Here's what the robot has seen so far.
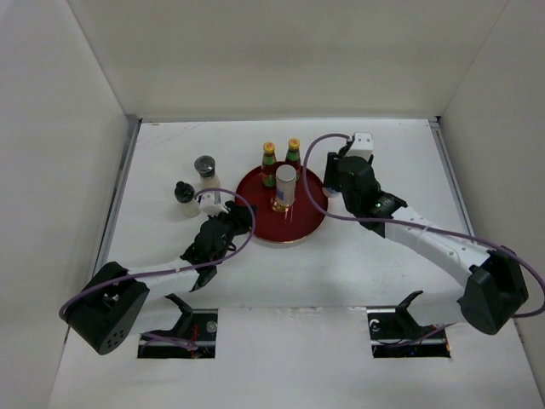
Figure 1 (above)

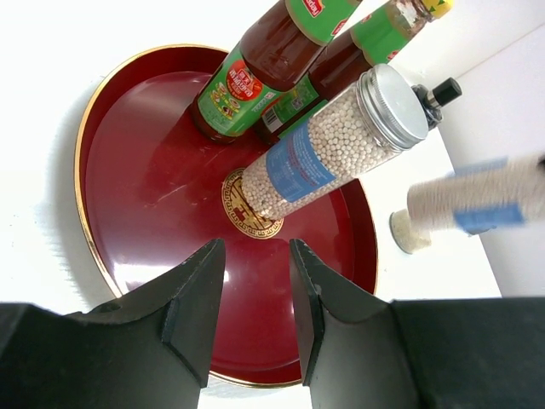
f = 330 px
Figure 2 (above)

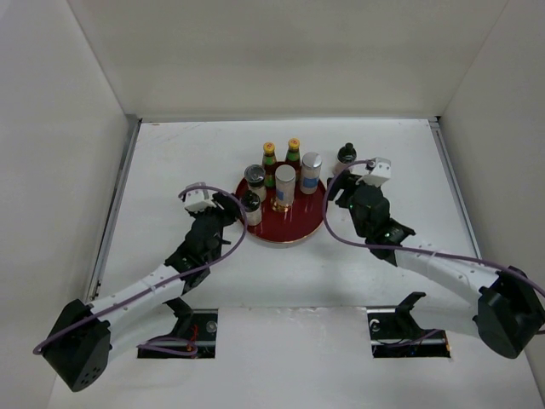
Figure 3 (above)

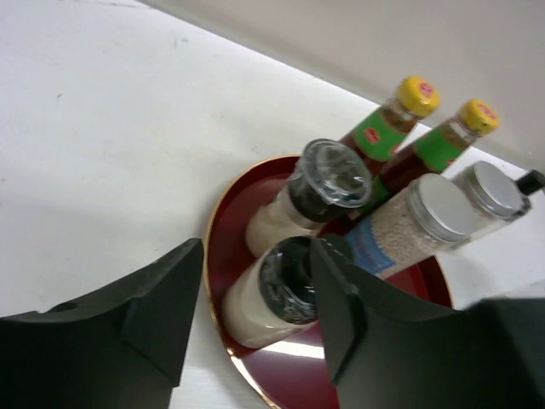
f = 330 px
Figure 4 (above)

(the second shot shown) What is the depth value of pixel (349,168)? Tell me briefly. Close to 23.1 cm.
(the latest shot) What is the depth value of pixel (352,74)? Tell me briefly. About 60.0 cm from the camera.
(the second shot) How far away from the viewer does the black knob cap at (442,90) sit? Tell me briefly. The camera is 38.2 cm from the black knob cap at (442,90).
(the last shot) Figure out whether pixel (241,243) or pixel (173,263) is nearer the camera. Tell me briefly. Pixel (173,263) sits closer.
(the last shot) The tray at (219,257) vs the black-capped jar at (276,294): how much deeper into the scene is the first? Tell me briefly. About 11.2 cm.
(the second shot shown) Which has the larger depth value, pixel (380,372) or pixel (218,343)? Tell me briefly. Probably pixel (218,343).
